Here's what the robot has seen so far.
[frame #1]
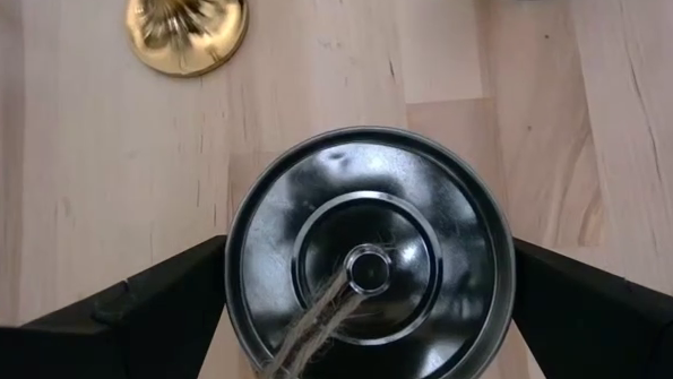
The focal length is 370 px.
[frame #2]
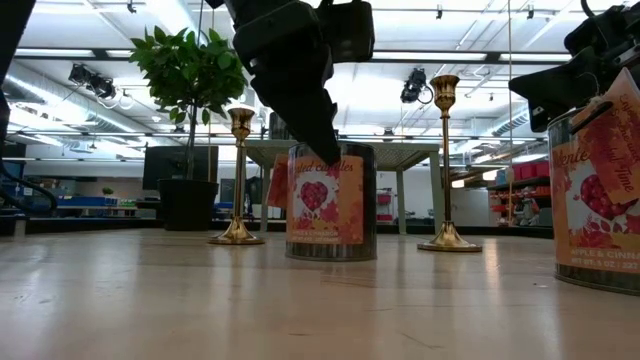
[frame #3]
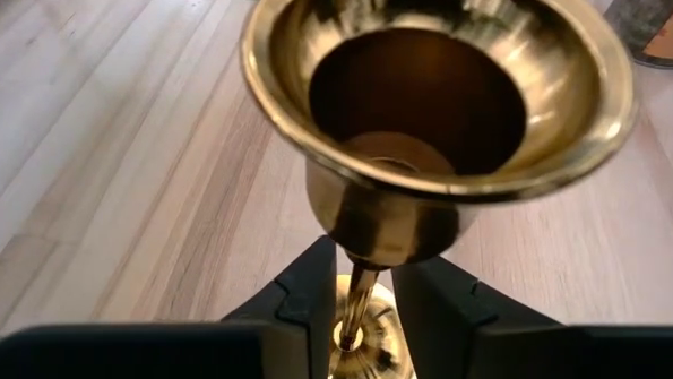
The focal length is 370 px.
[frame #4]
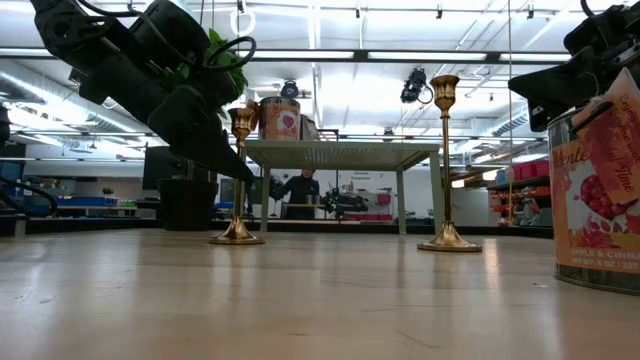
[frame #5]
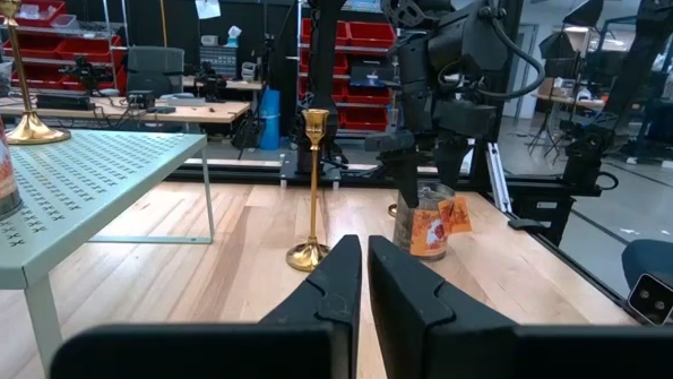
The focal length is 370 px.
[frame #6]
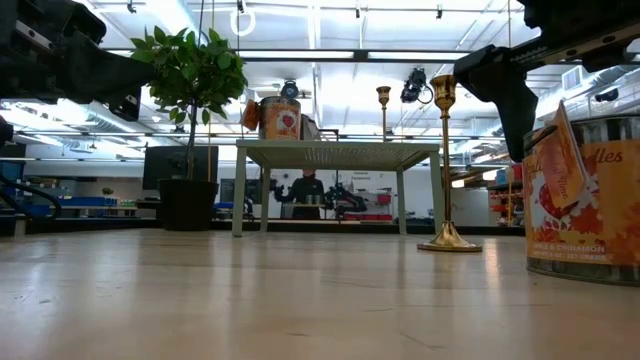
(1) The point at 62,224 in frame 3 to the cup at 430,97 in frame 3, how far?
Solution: Approximately 21.3 cm.
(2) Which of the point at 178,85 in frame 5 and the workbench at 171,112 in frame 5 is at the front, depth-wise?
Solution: The workbench at 171,112 in frame 5.
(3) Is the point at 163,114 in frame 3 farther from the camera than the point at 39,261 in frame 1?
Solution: Yes.
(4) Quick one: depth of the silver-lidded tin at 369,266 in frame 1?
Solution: Approximately 9.1 cm.
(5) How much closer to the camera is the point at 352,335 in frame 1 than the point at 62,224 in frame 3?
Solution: 10.5 cm.
